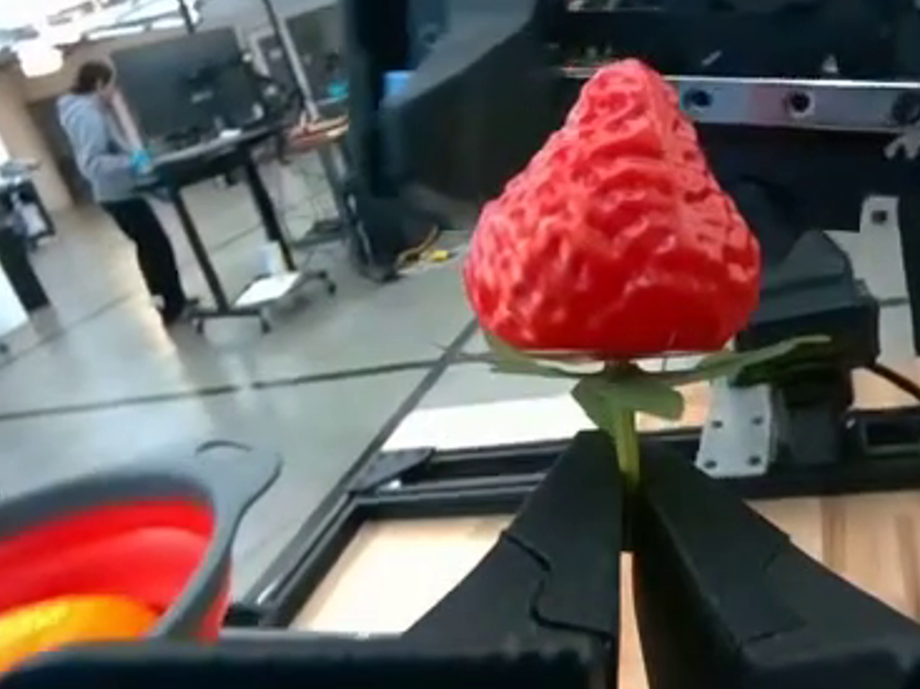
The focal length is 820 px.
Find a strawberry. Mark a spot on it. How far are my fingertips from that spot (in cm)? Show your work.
Where the fingertips would meet: at (621, 470), depth ~ 11.0 cm
Strawberry: at (612, 216), depth ~ 8.4 cm
Ahead = object depth - fingertip depth = 8.4 - 11.0 = -2.6 cm
Right of the fingertips ~ -0.3 cm
Down from the fingertips ~ -3.1 cm
Total distance = sqrt(ahead**2 + right**2 + down**2) = sqrt((-2.6)**2 + (-0.3)**2 + (-3.1)**2) = 4.1 cm
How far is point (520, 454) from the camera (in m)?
0.663
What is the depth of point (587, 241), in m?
0.084
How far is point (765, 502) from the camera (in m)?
0.552
